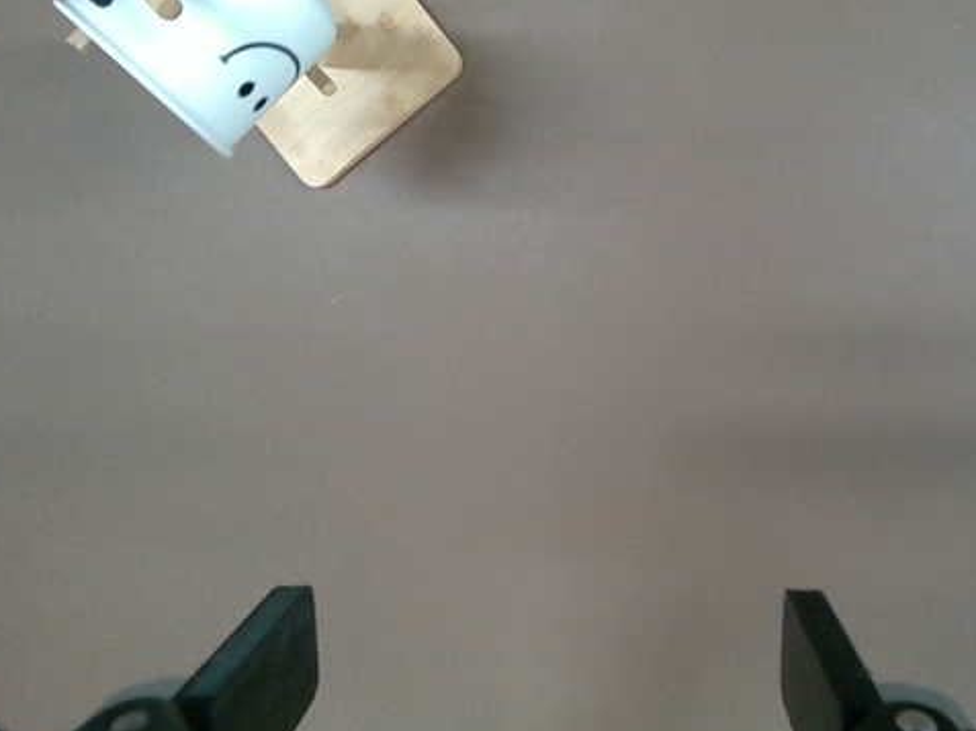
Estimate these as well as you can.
What's the approach-axis offset to the cup at pixel (215, 9) from the fingertips?
7.5 inches
Looking at the wrist feed, should the fingers be moved up or down to point at the cup at pixel (215, 9)?
Up
Is the cup at pixel (215, 9) located on the left relative to the gripper in this image?
Yes
